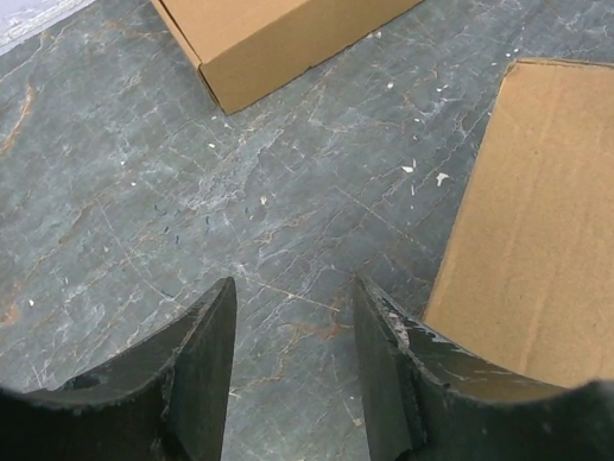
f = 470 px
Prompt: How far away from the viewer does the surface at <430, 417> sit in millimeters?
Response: 63 millimetres

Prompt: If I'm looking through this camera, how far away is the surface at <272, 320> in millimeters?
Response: 324 millimetres

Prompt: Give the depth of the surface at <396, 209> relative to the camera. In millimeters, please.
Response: 336 millimetres

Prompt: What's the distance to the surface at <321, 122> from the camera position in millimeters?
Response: 369 millimetres

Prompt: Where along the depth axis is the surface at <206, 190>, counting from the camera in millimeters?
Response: 367 millimetres

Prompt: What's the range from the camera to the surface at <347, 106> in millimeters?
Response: 371 millimetres

